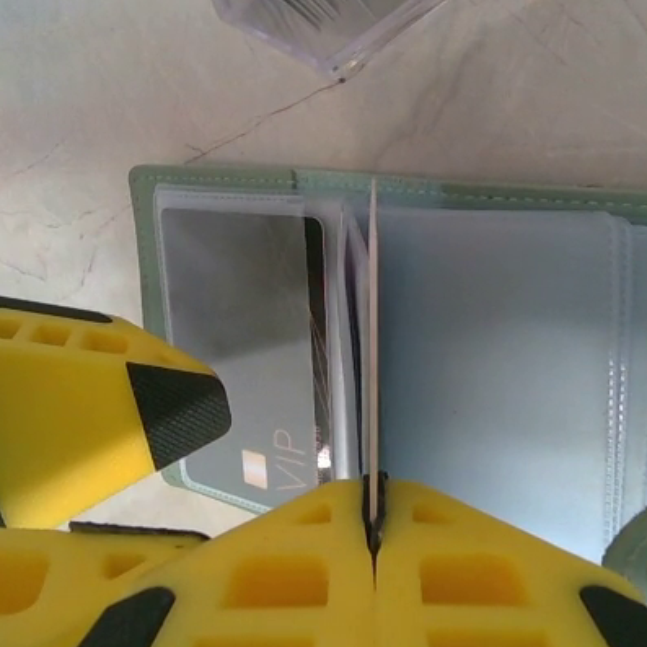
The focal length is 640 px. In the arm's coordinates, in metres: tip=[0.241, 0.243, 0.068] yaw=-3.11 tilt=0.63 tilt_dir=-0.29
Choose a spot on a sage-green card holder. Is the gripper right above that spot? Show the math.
Sage-green card holder: at (502, 356)
Going straight down, the gripper lands at: (519, 383)
Gap right in the picture ≈ -0.005 m
Gap up in the picture ≈ 0.005 m
Picture right, in the arm's axes = (cos(yaw), sin(yaw)) = (cos(-3.11), sin(-3.11)) = (-1.000, -0.032)
Picture up, in the arm's axes = (-sin(yaw), cos(yaw)) = (0.032, -1.000)
Move = gap right × picture right + gap up × picture up = -0.005 × (-1.000, -0.032) + 0.005 × (0.032, -1.000) = (0.005, -0.005) m
Goal = tip + move = (0.241, 0.243) + (0.005, -0.005) = (0.246, 0.238) m
Distance to move = √(0.005² + (-0.005)²) = 0.007 m
Lined up (within 0.02 m)? 0.007 < 0.02, so yes
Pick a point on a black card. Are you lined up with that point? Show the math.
Black card: at (242, 323)
Going straight down, the gripper lands at: (519, 383)
Gap right in the picture ≈ -0.082 m
Gap up in the picture ≈ -0.002 m
Picture right, in the arm's axes = (cos(yaw), sin(yaw)) = (cos(-3.11), sin(-3.11)) = (-1.000, -0.032)
Picture up, in the arm's axes = (-sin(yaw), cos(yaw)) = (0.032, -1.000)
Move = gap right × picture right + gap up × picture up = -0.082 × (-1.000, -0.032) + (-0.002) × (0.032, -1.000) = (0.082, 0.005) m
Goal = tip + move = (0.241, 0.243) + (0.082, 0.005) = (0.323, 0.248) m
Distance to move = √(0.082² + 0.005²) = 0.082 m
Lined up (within 0.02 m)? 0.082 ≥ 0.02, so no
